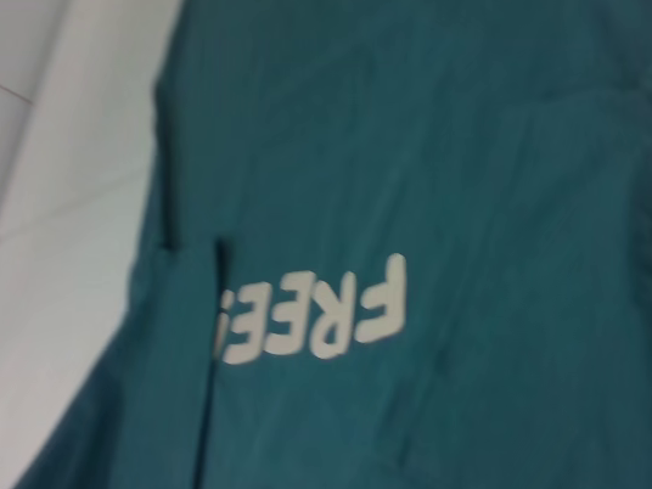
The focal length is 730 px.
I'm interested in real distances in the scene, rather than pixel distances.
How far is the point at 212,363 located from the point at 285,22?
0.938 ft

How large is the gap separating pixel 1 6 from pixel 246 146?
0.65 metres

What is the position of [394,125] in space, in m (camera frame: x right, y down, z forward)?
(0.042, -0.073, 0.452)

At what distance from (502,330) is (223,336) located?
223mm

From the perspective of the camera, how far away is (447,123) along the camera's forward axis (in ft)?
1.37

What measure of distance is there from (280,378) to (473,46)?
226mm

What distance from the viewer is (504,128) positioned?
1.264 ft

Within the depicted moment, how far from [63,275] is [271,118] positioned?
1.019 feet

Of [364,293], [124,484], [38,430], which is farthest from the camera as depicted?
[38,430]

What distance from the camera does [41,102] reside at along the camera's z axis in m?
1.01

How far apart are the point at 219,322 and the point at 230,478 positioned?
11.2 cm

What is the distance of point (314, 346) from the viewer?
16.85 inches

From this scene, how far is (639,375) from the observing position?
0.28 meters

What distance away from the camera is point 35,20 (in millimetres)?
1074

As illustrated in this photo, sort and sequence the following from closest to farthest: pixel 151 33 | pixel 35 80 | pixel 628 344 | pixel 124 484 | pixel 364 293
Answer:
1. pixel 628 344
2. pixel 364 293
3. pixel 124 484
4. pixel 151 33
5. pixel 35 80

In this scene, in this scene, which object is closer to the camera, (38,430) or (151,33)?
(38,430)

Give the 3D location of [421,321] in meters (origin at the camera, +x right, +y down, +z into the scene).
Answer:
(0.049, 0.040, 0.375)

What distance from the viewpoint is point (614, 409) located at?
11.08 inches

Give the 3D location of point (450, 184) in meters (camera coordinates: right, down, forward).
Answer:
(0.068, -0.033, 0.398)

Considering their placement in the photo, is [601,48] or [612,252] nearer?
[612,252]

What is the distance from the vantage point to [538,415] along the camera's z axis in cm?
30.7

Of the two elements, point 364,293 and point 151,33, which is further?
point 151,33

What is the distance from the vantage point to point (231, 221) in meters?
0.55
